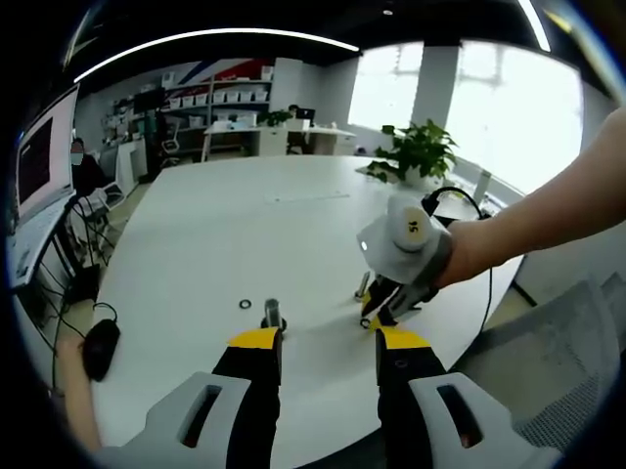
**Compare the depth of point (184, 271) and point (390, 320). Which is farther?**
point (184, 271)

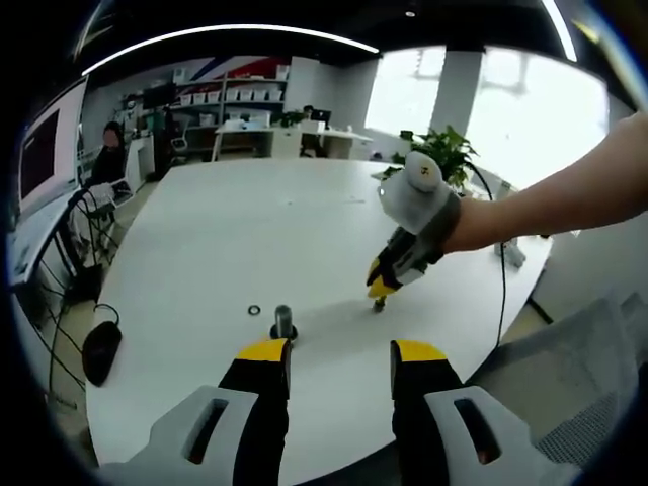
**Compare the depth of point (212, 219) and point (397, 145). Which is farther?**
point (397, 145)

